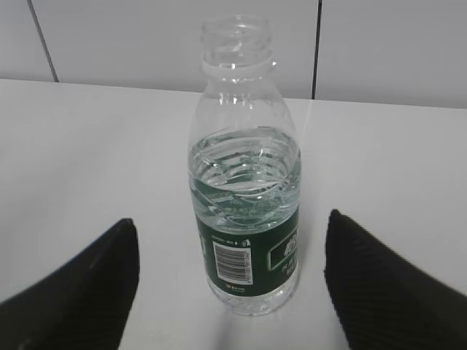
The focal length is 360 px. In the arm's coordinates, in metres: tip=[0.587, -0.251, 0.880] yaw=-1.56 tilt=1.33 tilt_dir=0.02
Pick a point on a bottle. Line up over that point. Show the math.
Bottle: at (244, 219)
Going straight down, the gripper lands: below the image
Offset right in the image ≈ 0.005 m
Offset up in the image ≈ 0.042 m
Image right, in the arm's axes = (cos(yaw), sin(yaw)) = (cos(-1.56), sin(-1.56)) = (0.011, -1.000)
Image up, in the arm's axes = (-sin(yaw), cos(yaw)) = (1.000, 0.011)
Move = offset right * image right + offset up * image up = 0.005 * (0.011, -1.000) + 0.042 * (1.000, 0.011) = (0.042, -0.005) m
Target = tip + move = (0.587, -0.251) + (0.042, -0.005) = (0.629, -0.256) m
Distance to move = sqrt(0.042^2 + (-0.005)^2) = 0.042 m
Lined up to begin with (within 0.02 m)? 0.042 >= 0.02, so no
